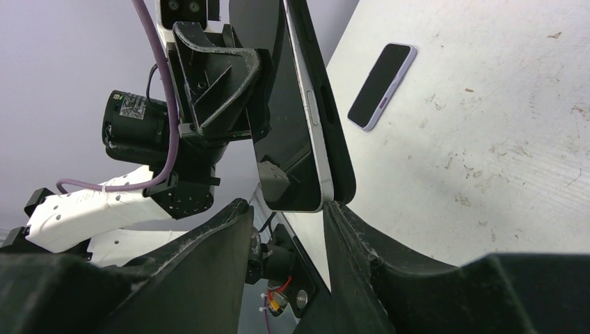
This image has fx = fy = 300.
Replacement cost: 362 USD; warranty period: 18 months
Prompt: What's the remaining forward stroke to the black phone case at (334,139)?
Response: Roughly 0.9 inches.

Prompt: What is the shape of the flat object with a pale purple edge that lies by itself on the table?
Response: Rectangular with rounded corners

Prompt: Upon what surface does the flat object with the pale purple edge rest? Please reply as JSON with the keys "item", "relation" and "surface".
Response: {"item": "flat object with a pale purple edge", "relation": "on", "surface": "light-coloured table"}

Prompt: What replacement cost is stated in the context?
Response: The stated replacement cost is 362 USD.

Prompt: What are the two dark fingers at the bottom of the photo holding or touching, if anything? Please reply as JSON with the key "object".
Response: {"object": "lower end of a flat, dark, phone-like object"}

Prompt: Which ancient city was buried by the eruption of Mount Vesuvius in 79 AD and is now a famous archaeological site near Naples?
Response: Pompeii

